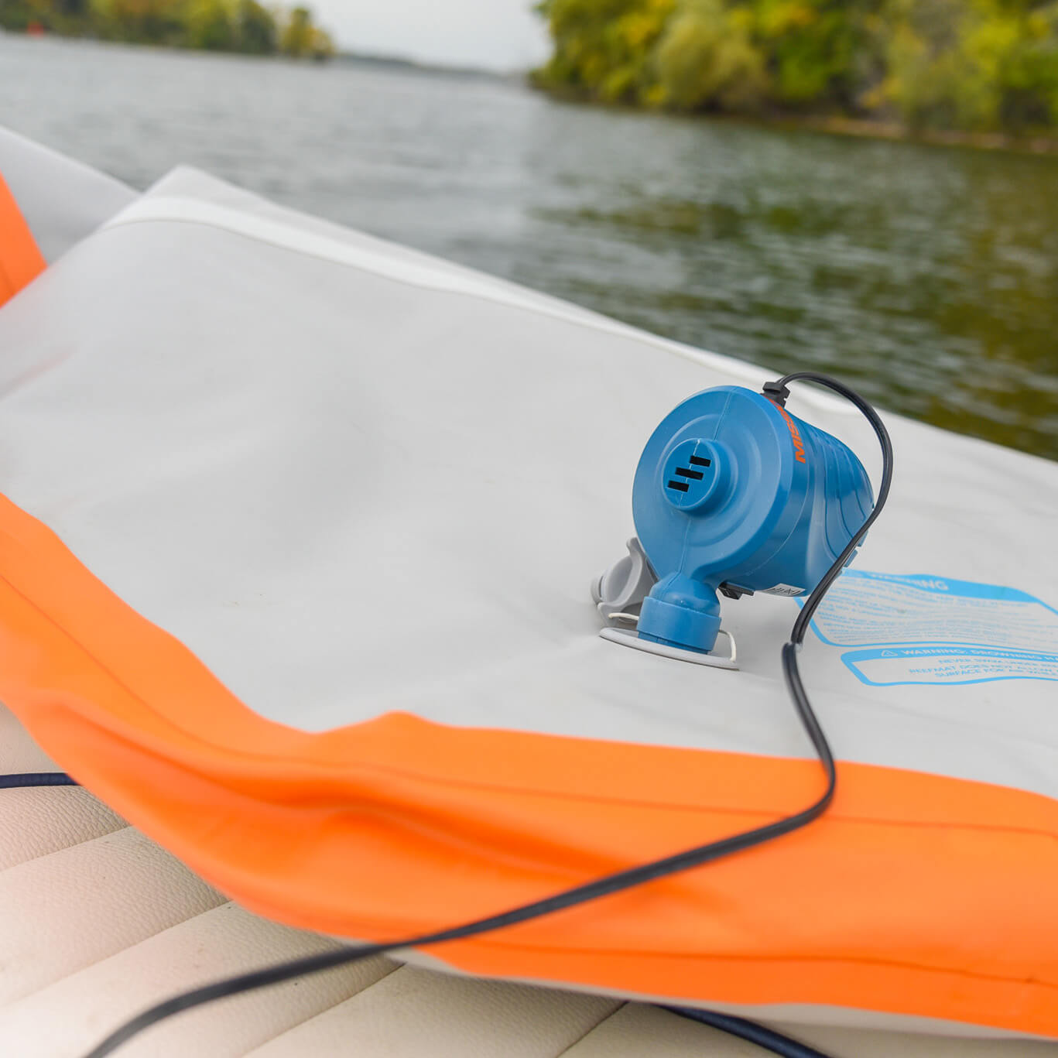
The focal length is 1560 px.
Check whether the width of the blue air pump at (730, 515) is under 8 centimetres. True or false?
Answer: False.
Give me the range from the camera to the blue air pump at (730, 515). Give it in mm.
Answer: Estimated at 723 millimetres.
